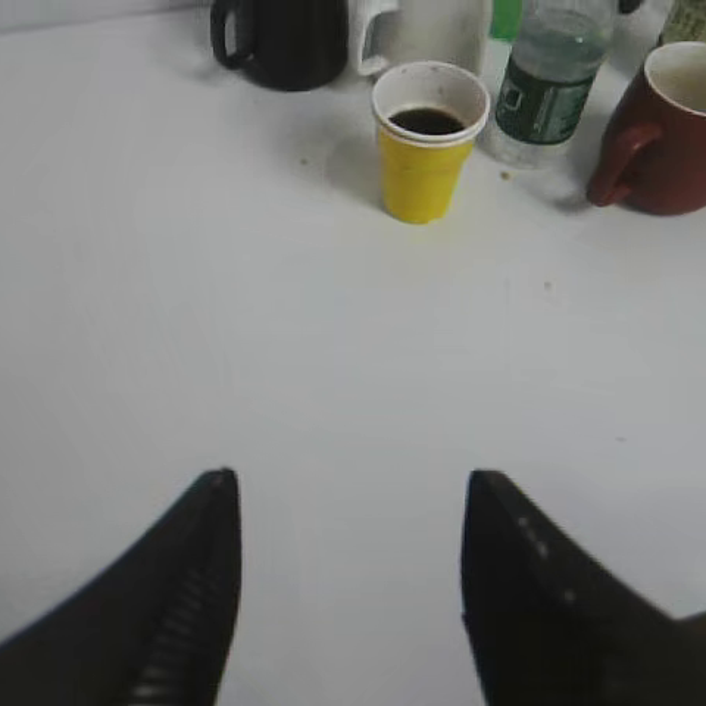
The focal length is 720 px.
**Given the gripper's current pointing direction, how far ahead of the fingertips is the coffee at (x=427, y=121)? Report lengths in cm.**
38.7

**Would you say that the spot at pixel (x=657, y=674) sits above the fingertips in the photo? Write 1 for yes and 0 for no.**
0

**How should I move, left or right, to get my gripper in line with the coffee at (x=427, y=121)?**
right

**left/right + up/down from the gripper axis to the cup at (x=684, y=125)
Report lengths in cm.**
right 20.6 / up 3.2

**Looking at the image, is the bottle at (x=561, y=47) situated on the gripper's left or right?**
right

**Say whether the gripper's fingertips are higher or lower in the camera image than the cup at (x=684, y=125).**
lower

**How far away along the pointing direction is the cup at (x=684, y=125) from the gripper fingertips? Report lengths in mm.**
356

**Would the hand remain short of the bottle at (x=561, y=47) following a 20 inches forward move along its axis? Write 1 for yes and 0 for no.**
0

